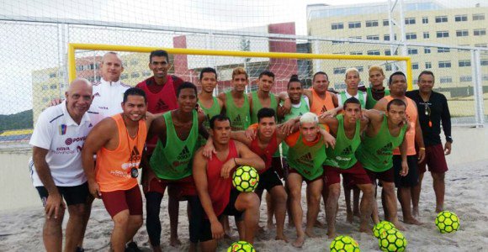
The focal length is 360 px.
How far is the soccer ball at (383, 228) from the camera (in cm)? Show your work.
Opposite edges: (373, 235), (393, 223)
Actual size ≈ 22.8 cm
Size in pixels = √((393 - 373)² + (235 - 223)²) = 23 px
Depth = focal length × actual size / size in pixels = 360 × 22.8 / 23 = 356.9 cm
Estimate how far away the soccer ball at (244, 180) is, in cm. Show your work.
Opposite edges: (232, 179), (259, 179)
Actual size ≈ 26.1 cm
Size in pixels = 259 - 232 = 27 px
Depth = focal length × actual size / size in pixels = 360 × 26.1 / 27 = 348.0 cm
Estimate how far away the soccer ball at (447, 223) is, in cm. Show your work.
Opposite edges: (434, 222), (460, 222)
Actual size ≈ 27.5 cm
Size in pixels = 460 - 434 = 26 px
Depth = focal length × actual size / size in pixels = 360 × 27.5 / 26 = 380.8 cm
